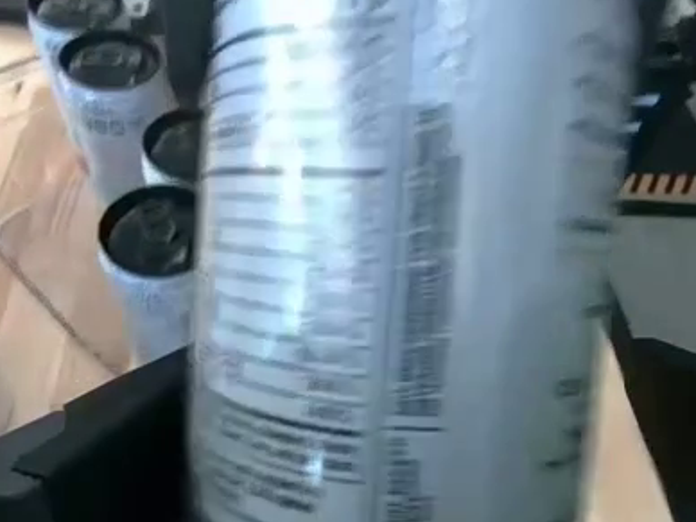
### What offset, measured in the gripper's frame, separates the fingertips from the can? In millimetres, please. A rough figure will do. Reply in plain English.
10 millimetres left, 35 millimetres up and 40 millimetres back from the fingertips.

